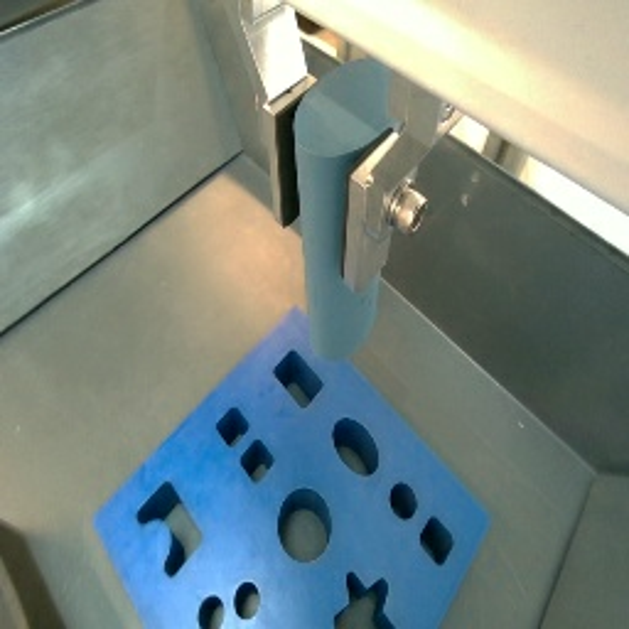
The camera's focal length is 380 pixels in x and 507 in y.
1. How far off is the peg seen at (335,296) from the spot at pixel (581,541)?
13.3 inches.
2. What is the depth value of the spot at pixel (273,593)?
11.2 inches.
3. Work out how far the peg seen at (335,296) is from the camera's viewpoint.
6.1 inches.
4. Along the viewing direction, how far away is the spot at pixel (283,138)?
5.3 inches.
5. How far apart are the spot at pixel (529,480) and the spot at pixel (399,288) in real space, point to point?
8.0 inches.
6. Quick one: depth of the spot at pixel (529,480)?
14.9 inches.
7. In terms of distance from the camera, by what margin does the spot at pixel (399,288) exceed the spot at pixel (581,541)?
5.1 inches.
